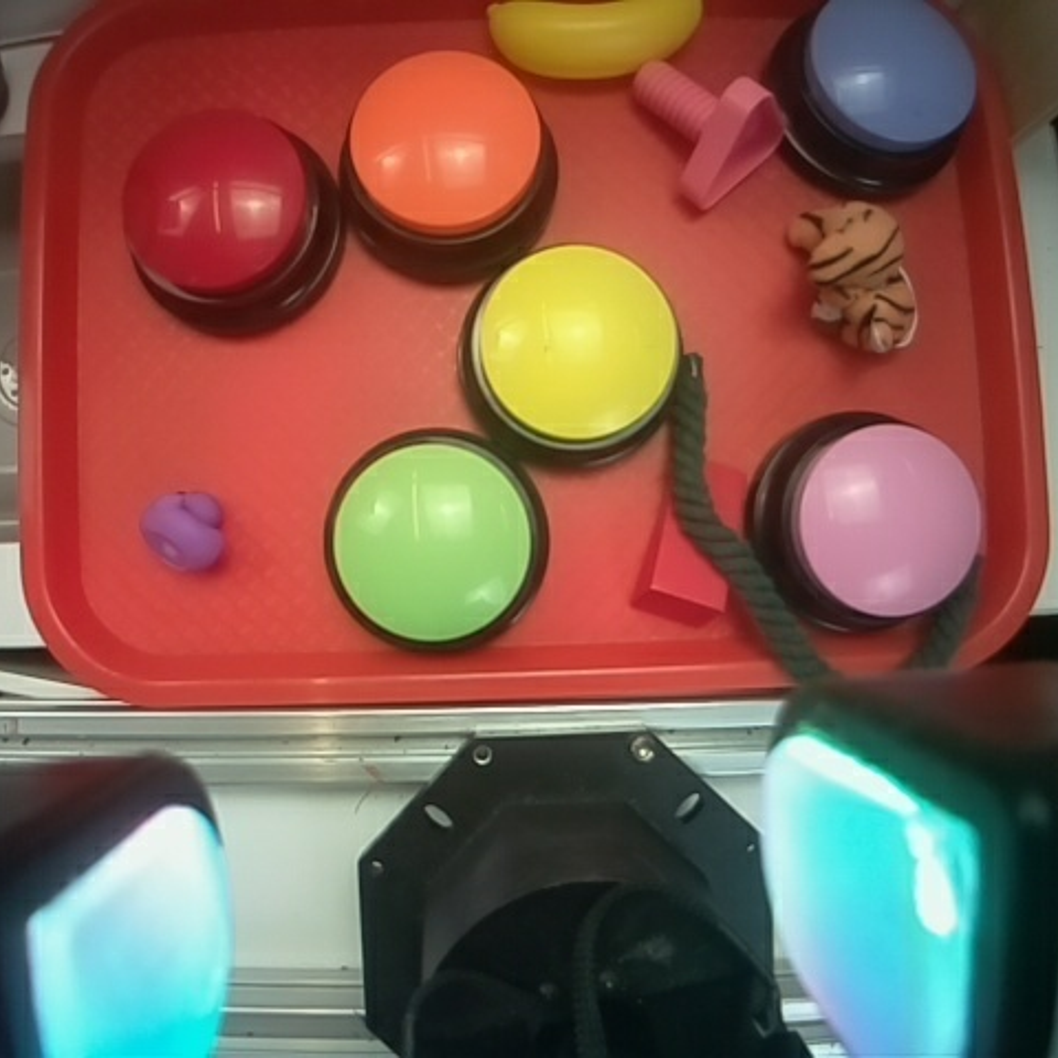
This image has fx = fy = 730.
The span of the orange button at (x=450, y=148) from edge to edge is 7.7 cm.
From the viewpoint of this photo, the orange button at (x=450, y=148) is 27.2 cm away.
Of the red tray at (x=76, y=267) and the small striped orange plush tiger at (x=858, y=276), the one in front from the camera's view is the small striped orange plush tiger.
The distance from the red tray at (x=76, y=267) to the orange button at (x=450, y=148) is 17.9 cm.
